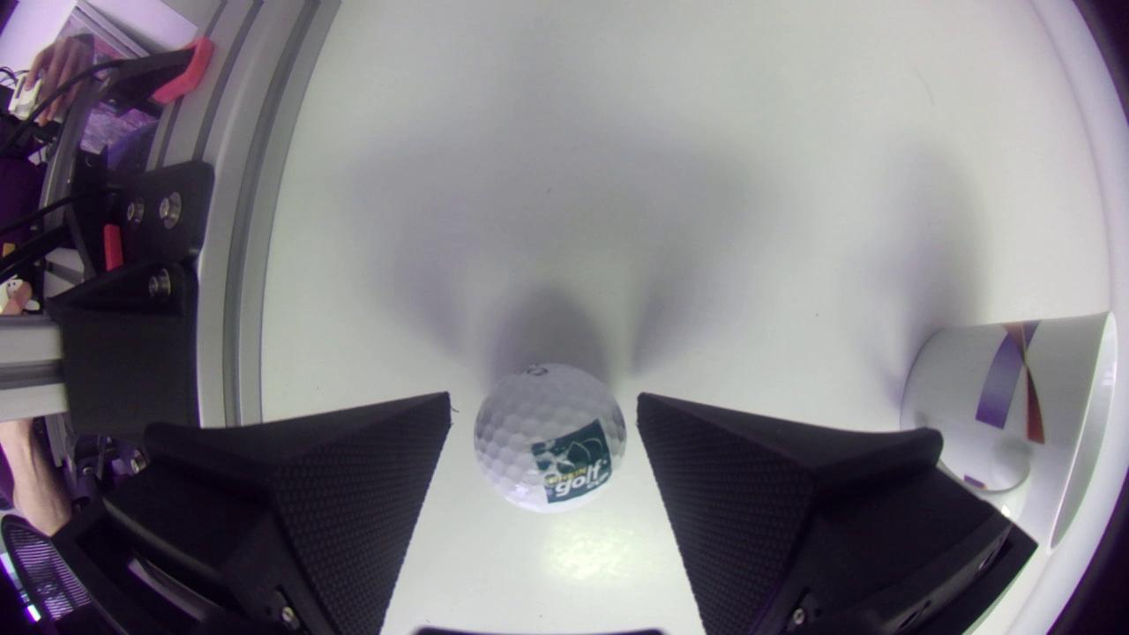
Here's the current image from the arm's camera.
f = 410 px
Prompt: What's the actual width across the ball (m)? Just the number.
Response: 0.040

Prompt: From this vantage point, how far off is the table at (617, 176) (m)? Just the number.
Response: 0.133

Prompt: Along the viewing direction, how far away is the ball (m)? Just the number.
Response: 0.091

Prompt: Estimate the distance that separates the table and the ball at (549, 438). [m] Just the number.
Response: 0.088

